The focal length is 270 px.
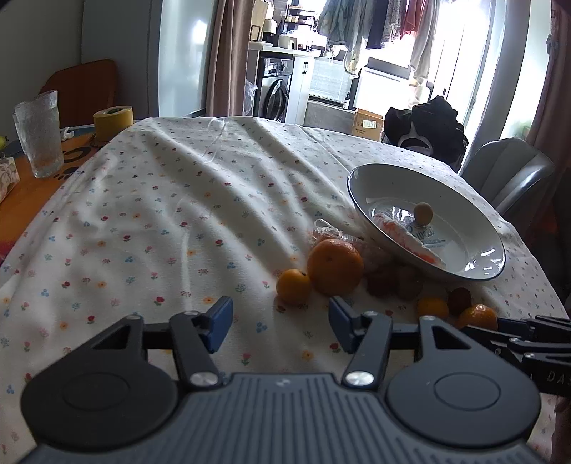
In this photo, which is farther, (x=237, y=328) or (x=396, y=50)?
(x=396, y=50)

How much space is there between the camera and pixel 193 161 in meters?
0.305

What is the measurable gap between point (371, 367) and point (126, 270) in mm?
188

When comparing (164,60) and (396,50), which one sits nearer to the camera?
(164,60)

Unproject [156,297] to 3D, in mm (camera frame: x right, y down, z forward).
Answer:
(-88, 42, 169)

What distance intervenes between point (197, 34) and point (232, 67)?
0.868 ft

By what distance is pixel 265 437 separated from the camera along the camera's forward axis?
4.1cm

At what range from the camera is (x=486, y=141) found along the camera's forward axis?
959mm

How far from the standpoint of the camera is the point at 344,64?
1.716 m

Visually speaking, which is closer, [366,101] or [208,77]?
[208,77]

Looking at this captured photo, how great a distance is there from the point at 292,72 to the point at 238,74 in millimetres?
962

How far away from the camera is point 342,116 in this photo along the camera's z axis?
2.450 m

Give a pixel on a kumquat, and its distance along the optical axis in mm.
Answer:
(293,286), 176 mm

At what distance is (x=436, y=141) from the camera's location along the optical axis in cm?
102.2

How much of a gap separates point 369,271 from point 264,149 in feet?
0.867

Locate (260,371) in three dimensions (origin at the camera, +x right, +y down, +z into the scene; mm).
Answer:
(-12, 78, 143)

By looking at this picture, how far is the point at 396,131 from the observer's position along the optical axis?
3.648 ft

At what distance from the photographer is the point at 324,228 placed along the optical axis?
0.226m
